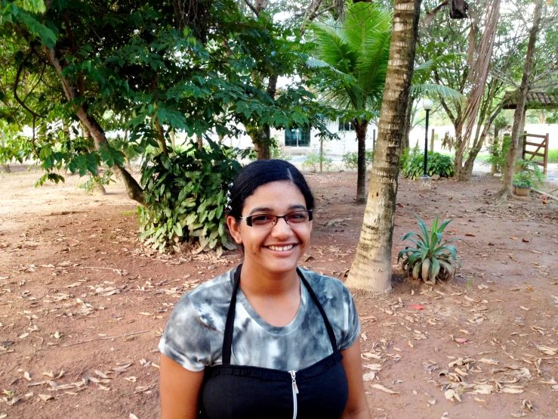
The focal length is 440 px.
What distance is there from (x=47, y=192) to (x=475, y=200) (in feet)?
39.7

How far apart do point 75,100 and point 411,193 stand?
33.5 ft

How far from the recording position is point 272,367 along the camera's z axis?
1.46 metres

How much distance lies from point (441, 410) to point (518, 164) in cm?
1219

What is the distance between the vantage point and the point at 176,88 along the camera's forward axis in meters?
5.44

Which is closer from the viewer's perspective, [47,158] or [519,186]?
[47,158]

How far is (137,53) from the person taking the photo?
17.8ft

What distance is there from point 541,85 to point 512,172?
7.35 feet

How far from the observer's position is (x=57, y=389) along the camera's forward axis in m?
3.39

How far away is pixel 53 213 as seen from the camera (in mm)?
9711

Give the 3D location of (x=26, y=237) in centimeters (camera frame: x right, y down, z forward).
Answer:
(-436, 48, 768)

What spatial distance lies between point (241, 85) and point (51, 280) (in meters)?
3.52

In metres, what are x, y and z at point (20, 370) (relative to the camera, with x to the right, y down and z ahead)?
(-2.12, 1.32, 3.63)

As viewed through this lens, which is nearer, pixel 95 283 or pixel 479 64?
pixel 479 64

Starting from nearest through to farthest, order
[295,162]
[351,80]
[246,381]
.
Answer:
[246,381], [351,80], [295,162]

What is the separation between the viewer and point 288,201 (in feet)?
5.13

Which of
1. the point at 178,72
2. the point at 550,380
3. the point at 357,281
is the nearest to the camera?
the point at 550,380

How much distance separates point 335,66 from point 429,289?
621 centimetres

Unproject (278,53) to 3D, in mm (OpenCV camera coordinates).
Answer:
(-11, -2360, 6727)

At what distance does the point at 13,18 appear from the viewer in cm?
398

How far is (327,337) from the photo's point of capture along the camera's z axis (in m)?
1.60

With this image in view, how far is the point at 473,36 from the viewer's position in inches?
171

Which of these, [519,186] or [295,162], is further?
[295,162]
